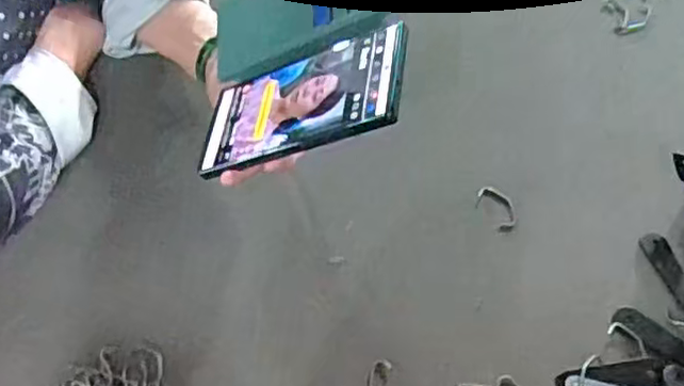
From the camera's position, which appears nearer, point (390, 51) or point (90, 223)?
point (390, 51)

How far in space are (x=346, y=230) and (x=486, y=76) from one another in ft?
0.682

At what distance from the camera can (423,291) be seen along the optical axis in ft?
1.727

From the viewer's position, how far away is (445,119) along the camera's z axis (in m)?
0.613

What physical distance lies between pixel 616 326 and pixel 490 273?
0.096 metres

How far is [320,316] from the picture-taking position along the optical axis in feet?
1.696

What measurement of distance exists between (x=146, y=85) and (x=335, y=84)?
22.2 cm

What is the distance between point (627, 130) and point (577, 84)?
0.205ft

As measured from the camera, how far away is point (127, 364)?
50.0 cm

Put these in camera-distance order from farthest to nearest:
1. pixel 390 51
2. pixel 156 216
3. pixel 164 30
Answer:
pixel 164 30
pixel 156 216
pixel 390 51

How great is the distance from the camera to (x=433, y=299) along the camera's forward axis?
52.4 cm

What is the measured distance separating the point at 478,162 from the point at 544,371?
184 millimetres

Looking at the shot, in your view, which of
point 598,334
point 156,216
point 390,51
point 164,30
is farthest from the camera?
point 164,30

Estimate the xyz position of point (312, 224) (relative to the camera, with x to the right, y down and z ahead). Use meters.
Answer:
(-0.023, 0.025, 0.551)

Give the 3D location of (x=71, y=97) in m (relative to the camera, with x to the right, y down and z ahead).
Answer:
(-0.228, -0.081, 0.591)

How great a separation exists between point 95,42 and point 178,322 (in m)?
0.289

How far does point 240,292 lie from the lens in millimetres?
530

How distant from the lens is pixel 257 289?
0.530 metres

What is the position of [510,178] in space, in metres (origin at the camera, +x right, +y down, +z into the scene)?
(0.140, -0.012, 0.580)

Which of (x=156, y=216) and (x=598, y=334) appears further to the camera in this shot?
(x=156, y=216)

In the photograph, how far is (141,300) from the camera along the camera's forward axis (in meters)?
0.529

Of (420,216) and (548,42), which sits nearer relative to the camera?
(420,216)

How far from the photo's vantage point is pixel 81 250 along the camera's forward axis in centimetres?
55.2
